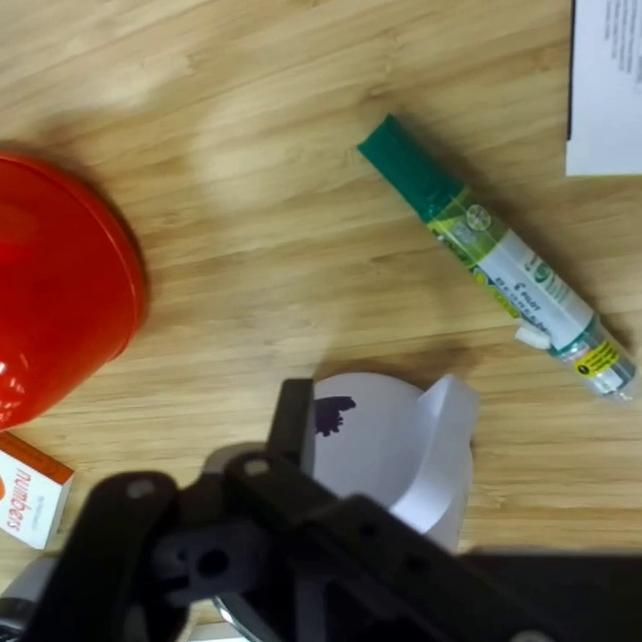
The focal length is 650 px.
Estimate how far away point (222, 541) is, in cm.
11.3
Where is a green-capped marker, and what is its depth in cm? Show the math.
Pixel: (562, 328)
Opposite edges: (366, 139), (632, 398)
Apparent size = √((632 − 366)² + (398 − 139)²) = 371 px
Actual size ≈ 13.7 cm
Depth = focal length × actual size ÷ apparent size = 650 × 13.7 ÷ 371 = 24.0 cm
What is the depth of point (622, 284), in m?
0.242
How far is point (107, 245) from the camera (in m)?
0.279
